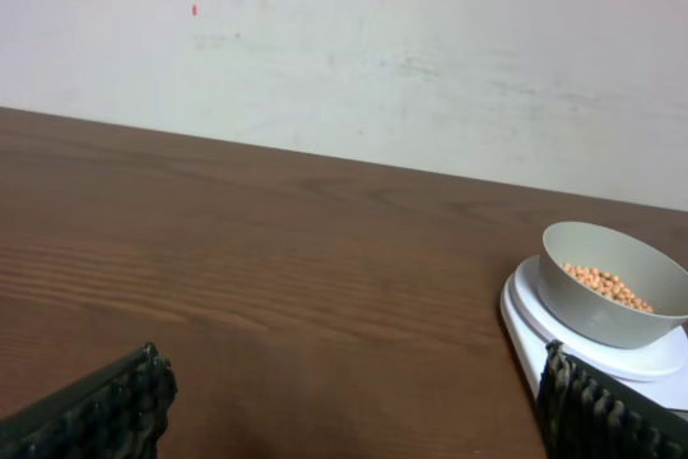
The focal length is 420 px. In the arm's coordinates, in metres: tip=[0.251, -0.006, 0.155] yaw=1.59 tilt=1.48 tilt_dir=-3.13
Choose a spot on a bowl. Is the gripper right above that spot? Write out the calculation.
Bowl: pixel (612, 318)
Where the gripper would land: below the image
Gap right in the image ≈ 0.194 m
Gap up in the image ≈ 0.151 m
Image right, in the arm's axes = (cos(yaw), sin(yaw)) = (cos(1.59), sin(1.59)) = (-0.019, 1.000)
Image up, in the arm's axes = (-sin(yaw), cos(yaw)) = (-1.000, -0.019)
Move = gap right * image right + gap up * image up = 0.194 * (-0.019, 1.000) + 0.151 * (-1.000, -0.019) = (-0.155, 0.191) m
Target = tip + move = (0.251, -0.006) + (-0.155, 0.191) = (0.096, 0.185) m
Length of the move = sqrt((-0.155)^2 + 0.191^2) = 0.246 m
Lined up (within 0.02 m)? 0.246 >= 0.02, so no
